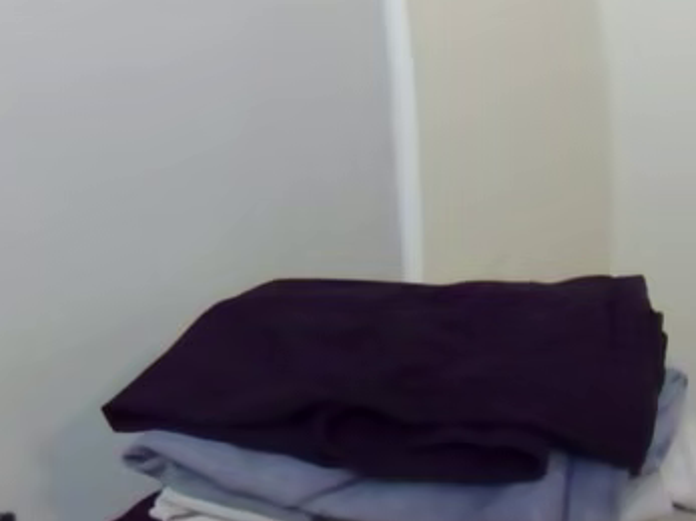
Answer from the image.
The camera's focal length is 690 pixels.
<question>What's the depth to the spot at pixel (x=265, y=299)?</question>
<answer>18.0 in</answer>
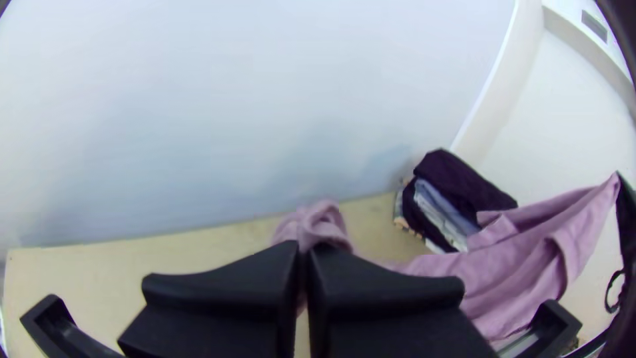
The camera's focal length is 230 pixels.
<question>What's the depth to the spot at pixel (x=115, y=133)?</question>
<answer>9.6 in</answer>
